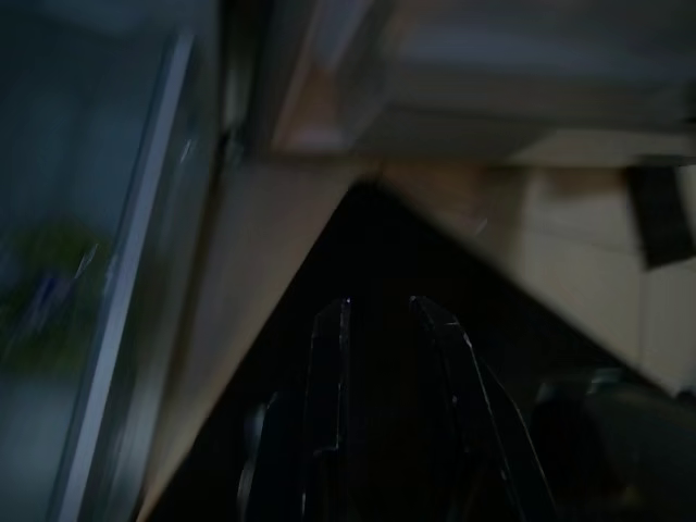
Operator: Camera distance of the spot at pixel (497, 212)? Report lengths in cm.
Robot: 76.5
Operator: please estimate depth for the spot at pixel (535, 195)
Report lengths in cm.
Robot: 79.1
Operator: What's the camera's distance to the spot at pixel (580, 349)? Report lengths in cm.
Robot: 78.3
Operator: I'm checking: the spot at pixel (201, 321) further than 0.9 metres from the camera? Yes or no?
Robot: No
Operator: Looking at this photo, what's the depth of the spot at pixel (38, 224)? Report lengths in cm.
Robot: 37.6
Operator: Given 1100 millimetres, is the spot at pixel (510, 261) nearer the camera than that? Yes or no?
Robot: Yes
